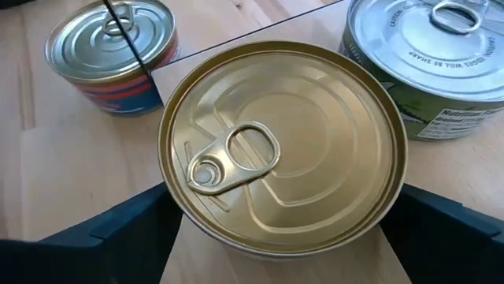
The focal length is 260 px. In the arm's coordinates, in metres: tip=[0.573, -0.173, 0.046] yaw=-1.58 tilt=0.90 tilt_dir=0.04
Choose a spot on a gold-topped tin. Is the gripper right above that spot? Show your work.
Gold-topped tin: pixel (283, 146)
Where the gripper would land: (280, 185)
Offset right in the picture: about 0.001 m
Offset up in the picture: about 0.003 m
Picture right, in the arm's axes = (cos(yaw), sin(yaw)) = (cos(-1.58), sin(-1.58)) = (-0.009, -1.000)
Picture up, in the arm's axes = (-sin(yaw), cos(yaw)) = (1.000, -0.009)
Move = offset right * picture right + offset up * picture up = 0.001 * (-0.009, -1.000) + 0.003 * (1.000, -0.009) = (0.003, -0.001) m
New position = tip + move = (0.573, -0.173) + (0.003, -0.001) = (0.576, -0.174) m
Length of the move = sqrt(0.003^2 + (-0.001)^2) = 0.003 m
Lined up (within 0.02 m)? 0.003 < 0.02, so yes
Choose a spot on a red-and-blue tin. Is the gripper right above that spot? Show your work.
Red-and-blue tin: pixel (110, 54)
Where the gripper would land: (280, 185)
Offset right in the picture: about -0.102 m
Offset up in the picture: about 0.088 m
Picture right, in the arm's axes = (cos(yaw), sin(yaw)) = (cos(-1.58), sin(-1.58)) = (-0.009, -1.000)
Picture up, in the arm's axes = (-sin(yaw), cos(yaw)) = (1.000, -0.009)
Move = offset right * picture right + offset up * picture up = -0.102 * (-0.009, -1.000) + 0.088 * (1.000, -0.009) = (0.089, 0.101) m
New position = tip + move = (0.573, -0.173) + (0.089, 0.101) = (0.662, -0.072) m
Length of the move = sqrt(0.089^2 + 0.101^2) = 0.135 m
Lined up (within 0.02 m)? 0.135 >= 0.02, so no
